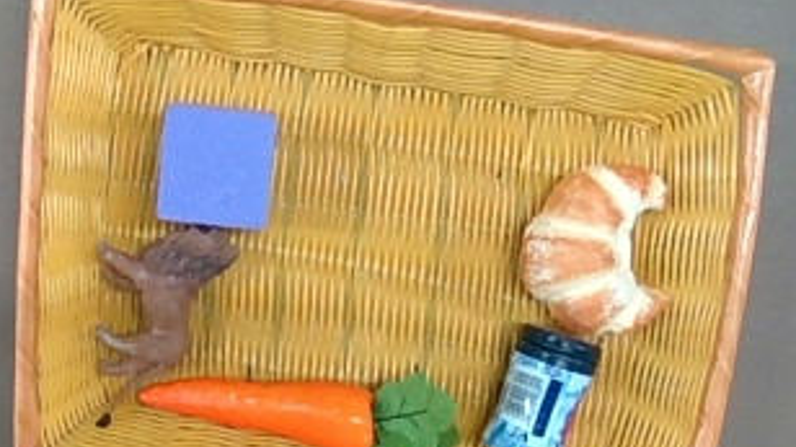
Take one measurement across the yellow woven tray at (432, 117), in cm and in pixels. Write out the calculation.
Real size ≈ 39.1 cm
Edges: (21, 216), (744, 312)
Size in pixels = √((744 − 21)² + (312 − 216)²) = 729 px
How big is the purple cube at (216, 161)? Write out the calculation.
Real size ≈ 5.9 cm
Edges: (211, 223), (221, 110)
Size in pixels = √((221 − 211)² + (223 − 110)²) = 113 px
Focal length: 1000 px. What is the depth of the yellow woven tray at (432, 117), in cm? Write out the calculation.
Depth = focal length × real size / size in pixels = 1000 × 39.1 / 729 = 53.6 cm
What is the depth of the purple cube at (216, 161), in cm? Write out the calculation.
Depth = focal length × real size / size in pixels = 1000 × 5.9 / 113 = 52.2 cm
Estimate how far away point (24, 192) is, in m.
0.53
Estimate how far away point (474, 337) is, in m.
0.60
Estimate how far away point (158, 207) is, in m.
0.53
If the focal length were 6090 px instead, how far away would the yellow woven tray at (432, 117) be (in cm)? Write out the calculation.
Depth = focal length × real size / size in pixels = 6090 × 39.1 / 729 = 326.6 cm
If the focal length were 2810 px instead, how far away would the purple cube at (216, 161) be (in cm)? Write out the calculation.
Depth = focal length × real size / size in pixels = 2810 × 5.9 / 113 = 146.7 cm
